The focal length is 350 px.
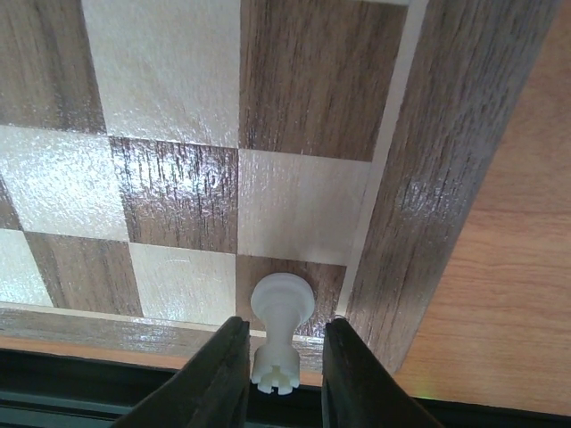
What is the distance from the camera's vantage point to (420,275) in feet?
0.31

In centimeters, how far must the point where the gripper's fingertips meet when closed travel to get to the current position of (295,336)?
1.8

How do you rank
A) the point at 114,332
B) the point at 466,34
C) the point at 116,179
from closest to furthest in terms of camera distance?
the point at 466,34 < the point at 116,179 < the point at 114,332

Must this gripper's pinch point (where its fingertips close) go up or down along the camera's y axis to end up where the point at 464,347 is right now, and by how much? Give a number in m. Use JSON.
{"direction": "down", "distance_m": 0.023}

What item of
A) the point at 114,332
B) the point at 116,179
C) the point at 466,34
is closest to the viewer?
the point at 466,34

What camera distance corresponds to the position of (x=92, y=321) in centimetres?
11.5

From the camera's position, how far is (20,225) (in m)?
0.09

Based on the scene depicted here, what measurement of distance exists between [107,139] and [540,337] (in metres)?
0.17

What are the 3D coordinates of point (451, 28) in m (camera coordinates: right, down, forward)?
(0.030, -0.034, 0.063)

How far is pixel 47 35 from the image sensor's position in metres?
0.07

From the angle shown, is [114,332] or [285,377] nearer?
[285,377]

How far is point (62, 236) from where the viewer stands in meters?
0.10

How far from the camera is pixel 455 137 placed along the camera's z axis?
7.4cm

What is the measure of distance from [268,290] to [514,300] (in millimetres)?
98

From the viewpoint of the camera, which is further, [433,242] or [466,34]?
[433,242]

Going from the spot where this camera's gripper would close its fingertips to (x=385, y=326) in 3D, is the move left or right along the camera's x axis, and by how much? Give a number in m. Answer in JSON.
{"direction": "right", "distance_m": 0.030}

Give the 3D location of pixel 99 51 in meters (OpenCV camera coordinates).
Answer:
(-0.037, -0.032, 0.069)

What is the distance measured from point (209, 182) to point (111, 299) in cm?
5.6

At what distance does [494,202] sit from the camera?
0.11 meters

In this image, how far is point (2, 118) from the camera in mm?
78

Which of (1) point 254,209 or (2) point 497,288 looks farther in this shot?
(2) point 497,288

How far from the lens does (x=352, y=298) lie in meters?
0.10

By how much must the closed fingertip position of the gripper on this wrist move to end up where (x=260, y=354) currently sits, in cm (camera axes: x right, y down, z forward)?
(-0.8, 0.2, -0.7)

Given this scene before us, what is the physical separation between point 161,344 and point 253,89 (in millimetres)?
93

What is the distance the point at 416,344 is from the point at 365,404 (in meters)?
0.11

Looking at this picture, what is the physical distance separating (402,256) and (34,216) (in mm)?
99

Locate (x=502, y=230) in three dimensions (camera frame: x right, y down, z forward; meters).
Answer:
(0.071, 0.006, 0.114)
